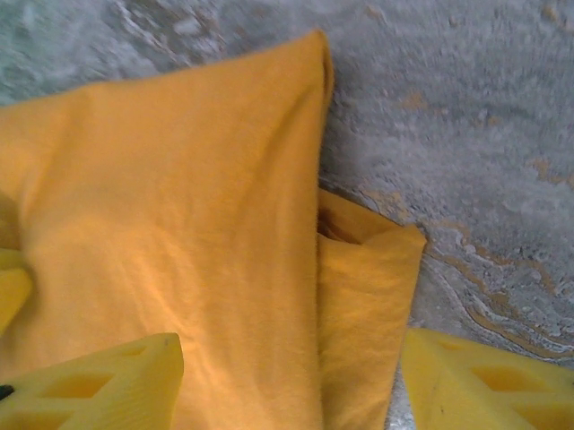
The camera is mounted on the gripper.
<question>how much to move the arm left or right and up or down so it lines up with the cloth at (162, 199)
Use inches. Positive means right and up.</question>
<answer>-2, 1</answer>
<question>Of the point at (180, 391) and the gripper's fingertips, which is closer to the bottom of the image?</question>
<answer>the point at (180, 391)</answer>
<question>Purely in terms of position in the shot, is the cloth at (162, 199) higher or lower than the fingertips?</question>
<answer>higher</answer>
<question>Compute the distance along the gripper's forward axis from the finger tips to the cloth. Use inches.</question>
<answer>3</answer>
